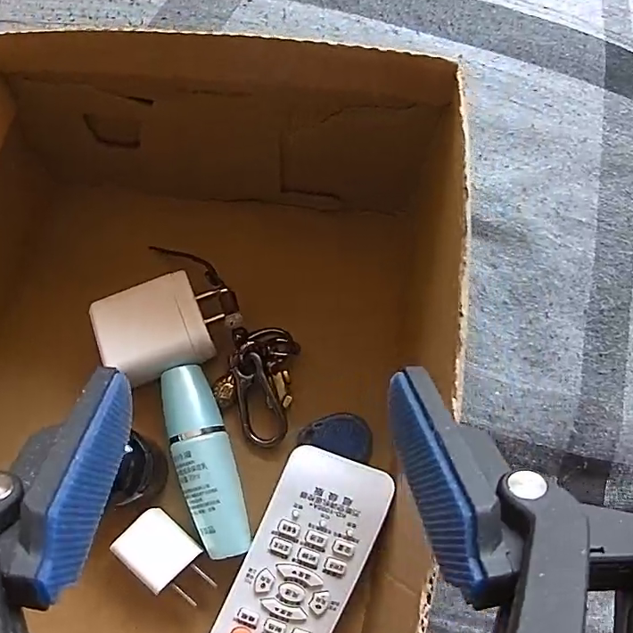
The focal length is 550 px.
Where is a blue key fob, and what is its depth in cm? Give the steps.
Pixel: (336, 436)
Edges: (307, 424), (373, 443)
Span in pixels = √((373 - 307)² + (443 - 424)²) = 69 px
Physical span ≈ 3.1 cm
Depth = focal length · physical span / span in pixels = 550 · 3.1 / 69 = 24.7 cm
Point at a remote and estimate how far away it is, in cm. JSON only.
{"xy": [291, 581], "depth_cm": 19.2}
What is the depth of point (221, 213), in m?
0.292
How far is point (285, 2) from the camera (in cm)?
36.6
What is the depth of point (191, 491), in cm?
21.0
